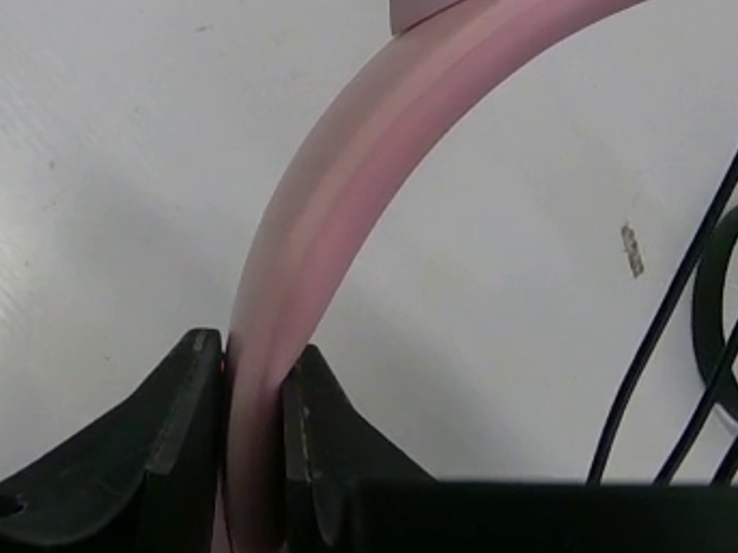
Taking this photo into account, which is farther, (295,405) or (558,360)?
(558,360)

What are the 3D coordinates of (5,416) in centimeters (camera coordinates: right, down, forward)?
(-14.8, 5.7, 33.2)

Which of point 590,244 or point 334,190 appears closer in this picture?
point 334,190

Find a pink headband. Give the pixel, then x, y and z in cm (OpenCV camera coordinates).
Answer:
[338, 168], at (-0.4, -1.5, 11.5)

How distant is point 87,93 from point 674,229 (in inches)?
13.77

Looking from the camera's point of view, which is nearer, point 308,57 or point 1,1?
point 1,1

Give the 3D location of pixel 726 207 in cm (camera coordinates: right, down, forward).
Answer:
(22.1, -4.3, 54.8)

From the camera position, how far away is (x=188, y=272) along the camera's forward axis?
0.375 meters

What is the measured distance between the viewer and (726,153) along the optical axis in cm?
55.2

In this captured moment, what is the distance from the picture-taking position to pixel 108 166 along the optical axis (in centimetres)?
36.2

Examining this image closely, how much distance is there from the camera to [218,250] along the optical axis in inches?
15.09

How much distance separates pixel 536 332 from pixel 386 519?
0.441 m

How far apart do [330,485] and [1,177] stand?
303mm

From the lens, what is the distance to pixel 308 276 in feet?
0.383

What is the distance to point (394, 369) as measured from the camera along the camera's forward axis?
1.384 feet

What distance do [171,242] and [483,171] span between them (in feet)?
0.582

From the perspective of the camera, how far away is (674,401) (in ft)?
1.672

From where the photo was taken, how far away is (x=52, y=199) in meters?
0.349
